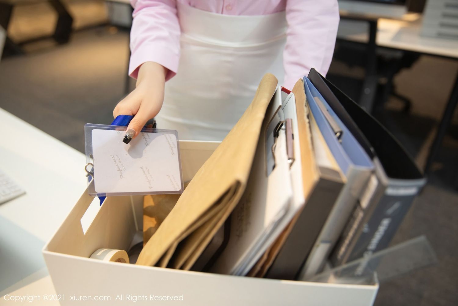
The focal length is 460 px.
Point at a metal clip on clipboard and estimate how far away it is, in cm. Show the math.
Position in the image: (288, 140)
Opposite edges: (284, 120), (290, 167)
Size in pixels = sqrt((290 - 284)^2 + (167 - 120)^2) = 47 px
True size ≈ 5.6 cm
Depth = focal length * true size / size in pixels = 460 * 5.6 / 47 = 54.8 cm
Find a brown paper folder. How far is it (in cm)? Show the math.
Position in the image: (210, 189)
Opposite edges: (162, 265), (276, 80)
Size in pixels = sqrt((276 - 162)^2 + (265 - 80)^2) = 217 px
True size ≈ 23.5 cm
Depth = focal length * true size / size in pixels = 460 * 23.5 / 217 = 49.8 cm
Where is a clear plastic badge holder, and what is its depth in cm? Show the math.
Position in the image: (132, 162)
Opposite edges: (86, 155), (180, 168)
Size in pixels = sqrt((180 - 86)^2 + (168 - 155)^2) = 95 px
True size ≈ 13.2 cm
Depth = focal length * true size / size in pixels = 460 * 13.2 / 95 = 63.9 cm
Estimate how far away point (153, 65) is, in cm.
83.9
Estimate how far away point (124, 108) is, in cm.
70.1
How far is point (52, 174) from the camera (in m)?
0.871
